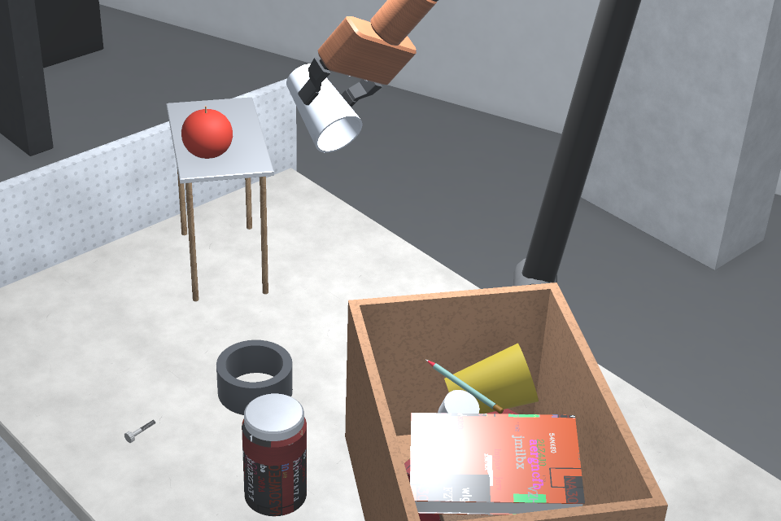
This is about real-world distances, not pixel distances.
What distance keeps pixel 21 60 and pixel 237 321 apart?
80.44 inches

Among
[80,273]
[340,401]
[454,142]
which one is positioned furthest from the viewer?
[454,142]

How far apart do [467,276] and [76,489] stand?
1.905 metres

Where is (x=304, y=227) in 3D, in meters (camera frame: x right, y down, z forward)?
(-0.137, -0.053, 2.065)

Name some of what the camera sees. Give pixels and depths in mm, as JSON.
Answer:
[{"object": "jar", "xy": [274, 454], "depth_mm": 1484}, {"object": "bolt", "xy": [131, 435], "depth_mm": 1637}]

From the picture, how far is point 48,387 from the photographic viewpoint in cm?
172.5

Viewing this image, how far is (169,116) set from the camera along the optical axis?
1893 mm

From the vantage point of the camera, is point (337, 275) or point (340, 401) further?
point (337, 275)

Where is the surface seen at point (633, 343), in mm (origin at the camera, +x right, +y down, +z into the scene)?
(596, 203, 3166)

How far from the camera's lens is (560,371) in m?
1.561

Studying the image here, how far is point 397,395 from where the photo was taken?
1629 millimetres

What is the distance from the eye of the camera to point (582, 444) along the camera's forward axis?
1.499 meters

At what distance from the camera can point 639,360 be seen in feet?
10.212

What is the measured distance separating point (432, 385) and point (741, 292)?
1931 mm

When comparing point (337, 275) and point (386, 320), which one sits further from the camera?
point (337, 275)

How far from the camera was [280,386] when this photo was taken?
168.5 centimetres

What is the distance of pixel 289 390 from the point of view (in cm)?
171.2

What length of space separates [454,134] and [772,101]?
42.46 inches
